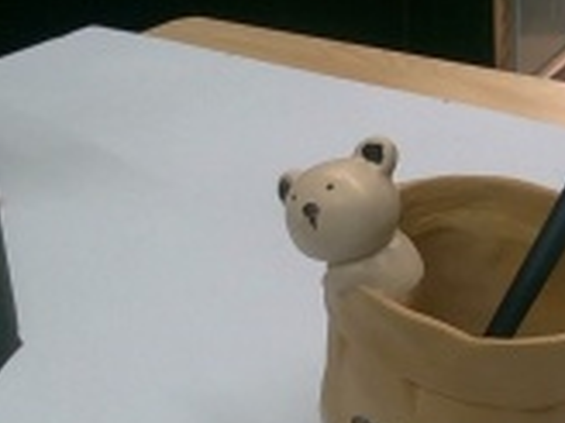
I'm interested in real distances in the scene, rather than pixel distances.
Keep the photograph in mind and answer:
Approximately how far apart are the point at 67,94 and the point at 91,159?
0.13m

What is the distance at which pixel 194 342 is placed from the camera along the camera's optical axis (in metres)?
0.29

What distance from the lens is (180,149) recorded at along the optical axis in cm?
44.6

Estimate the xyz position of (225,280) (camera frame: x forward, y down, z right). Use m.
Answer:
(0.321, 0.029, -0.024)

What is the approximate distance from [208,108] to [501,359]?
1.209 ft

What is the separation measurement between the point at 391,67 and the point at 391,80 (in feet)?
0.10

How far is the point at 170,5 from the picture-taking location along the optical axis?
4.909ft

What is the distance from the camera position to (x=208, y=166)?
0.42m

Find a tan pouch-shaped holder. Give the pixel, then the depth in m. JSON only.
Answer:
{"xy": [487, 400], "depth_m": 0.160}

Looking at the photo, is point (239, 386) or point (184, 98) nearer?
point (239, 386)

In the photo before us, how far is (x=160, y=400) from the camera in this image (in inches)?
10.39

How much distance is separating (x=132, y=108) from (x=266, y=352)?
28.5 cm

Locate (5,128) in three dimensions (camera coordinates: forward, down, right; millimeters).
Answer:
(519, -56, -185)

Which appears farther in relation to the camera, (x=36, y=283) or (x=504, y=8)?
(x=504, y=8)

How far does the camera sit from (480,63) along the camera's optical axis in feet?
5.23

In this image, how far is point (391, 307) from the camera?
0.548ft

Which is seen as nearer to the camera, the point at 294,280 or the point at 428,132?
the point at 294,280

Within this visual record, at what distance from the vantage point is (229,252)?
34.1cm
